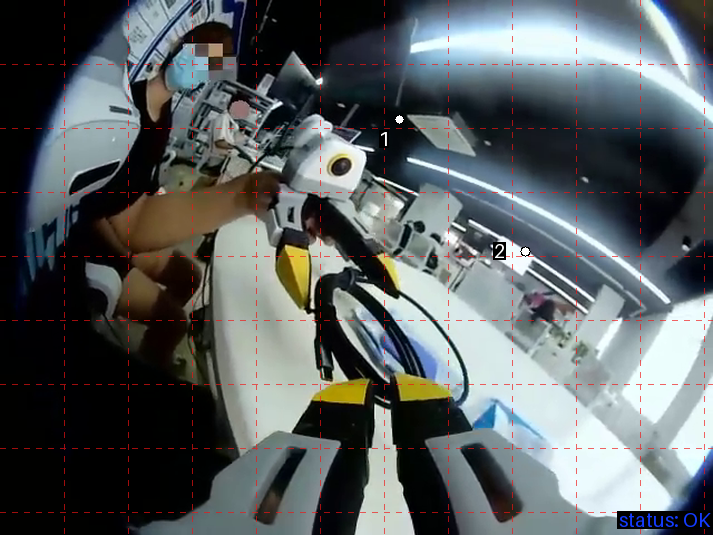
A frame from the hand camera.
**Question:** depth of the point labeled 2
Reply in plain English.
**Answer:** I'd say 305.6 cm.

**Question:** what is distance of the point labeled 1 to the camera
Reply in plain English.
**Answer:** Maybe 387.1 cm.

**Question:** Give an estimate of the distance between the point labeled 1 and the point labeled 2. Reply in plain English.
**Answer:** They're about 328.8 cm apart.

